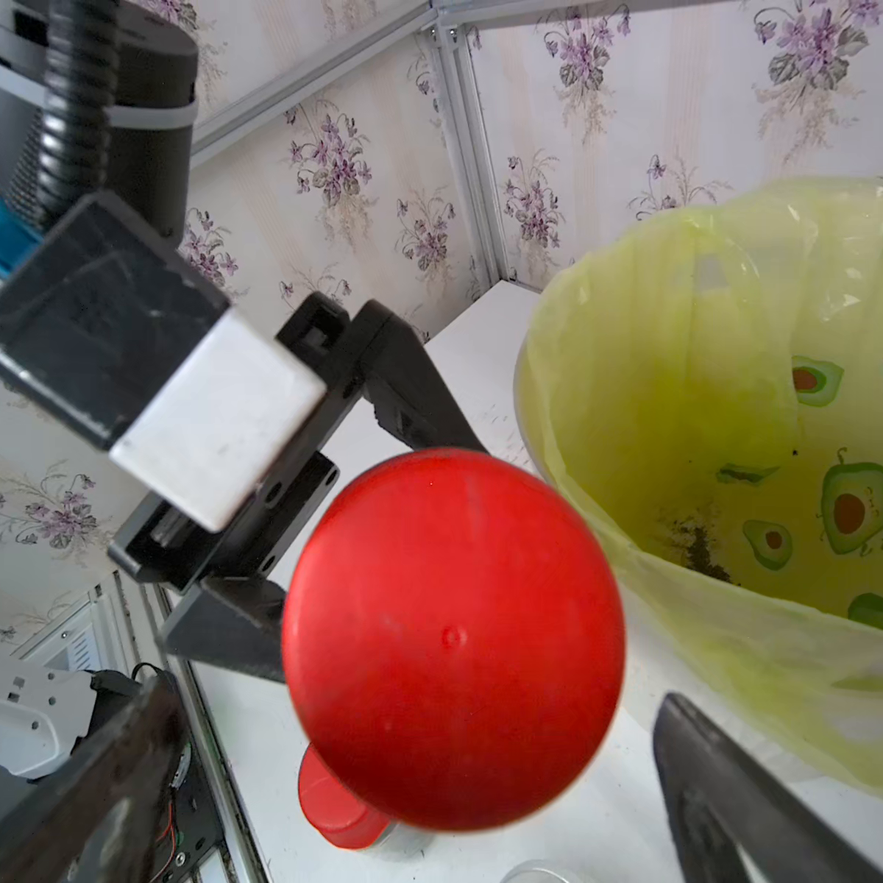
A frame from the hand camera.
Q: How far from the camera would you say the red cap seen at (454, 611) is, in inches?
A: Around 3.6 inches.
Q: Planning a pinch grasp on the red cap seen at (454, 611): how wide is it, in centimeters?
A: Best guess: 6.4 centimeters.
